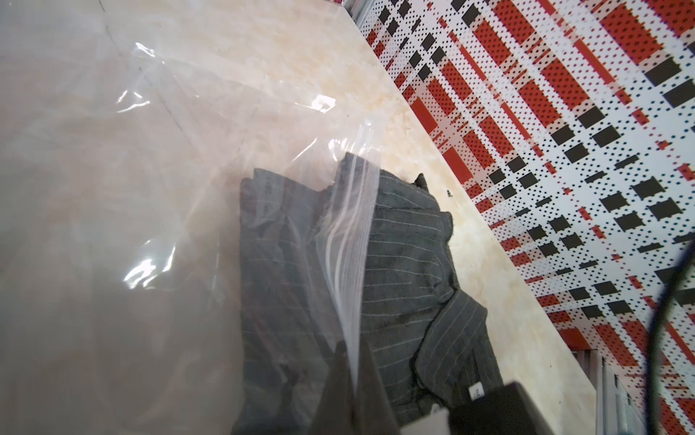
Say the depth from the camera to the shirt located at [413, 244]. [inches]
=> Roughly 9.2 inches from the viewpoint.
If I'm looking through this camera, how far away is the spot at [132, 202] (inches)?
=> Estimated at 5.7 inches.
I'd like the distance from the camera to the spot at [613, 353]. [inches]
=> Close to 15.2 inches.
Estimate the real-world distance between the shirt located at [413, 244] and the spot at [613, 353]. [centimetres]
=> Looks like 42.9 centimetres.
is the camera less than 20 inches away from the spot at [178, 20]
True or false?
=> true
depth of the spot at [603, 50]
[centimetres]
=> 30.5 centimetres.
